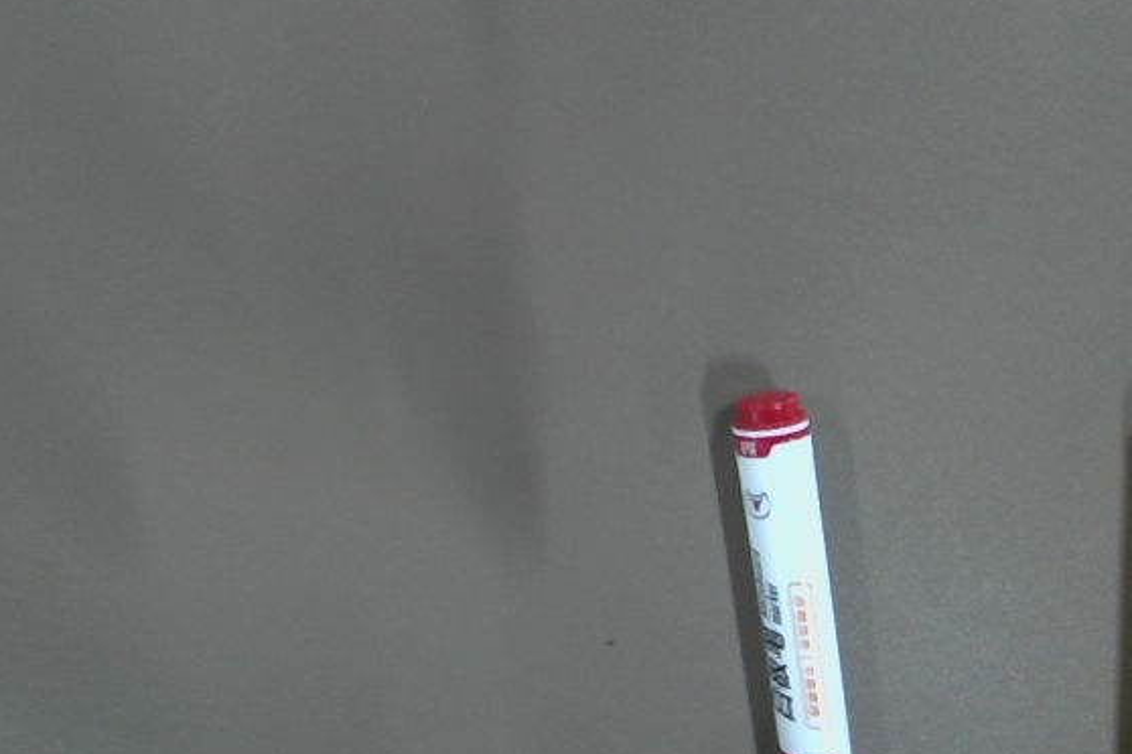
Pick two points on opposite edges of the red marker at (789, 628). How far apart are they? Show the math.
Physical size ≈ 1.5 cm
Edges: (763, 632), (833, 623)
Size in pixels = √((833 − 763)² + (632 − 623)²) = 71 px
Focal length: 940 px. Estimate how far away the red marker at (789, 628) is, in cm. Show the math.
Distance = focal length × physical size ÷ size in pixels = 940 × 1.5 ÷ 71 = 19.9 cm
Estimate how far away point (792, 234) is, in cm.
19.9
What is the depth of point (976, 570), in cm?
21.0
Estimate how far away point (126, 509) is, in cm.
21.4
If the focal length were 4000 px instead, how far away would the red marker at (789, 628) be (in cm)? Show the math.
Distance = focal length × physical size ÷ size in pixels = 4000 × 1.5 ÷ 71 = 84.5 cm
